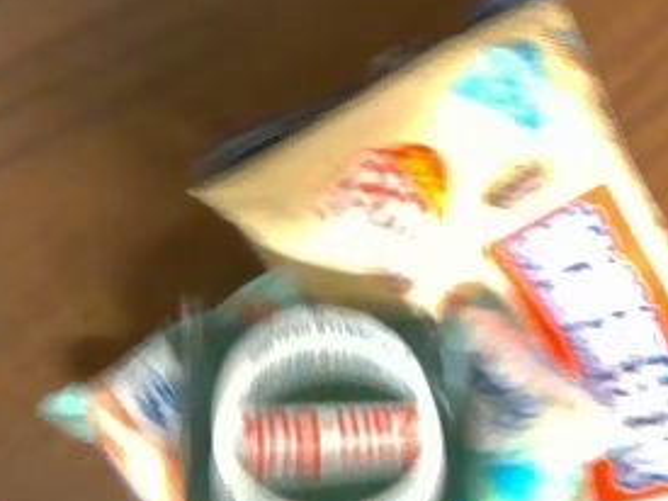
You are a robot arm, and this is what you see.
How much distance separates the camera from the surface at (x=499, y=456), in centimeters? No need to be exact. 19cm
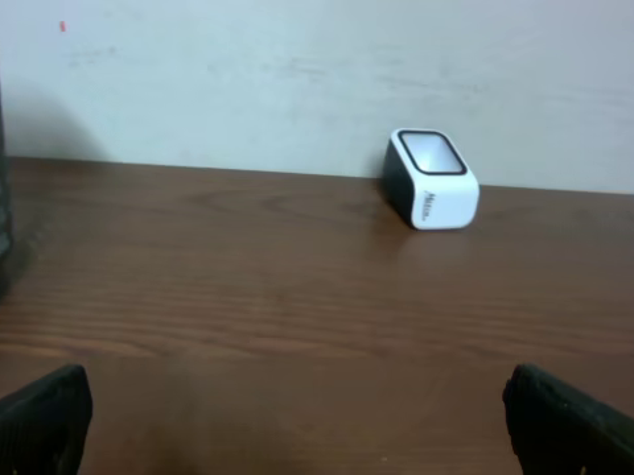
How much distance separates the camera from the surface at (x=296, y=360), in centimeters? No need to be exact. 32cm
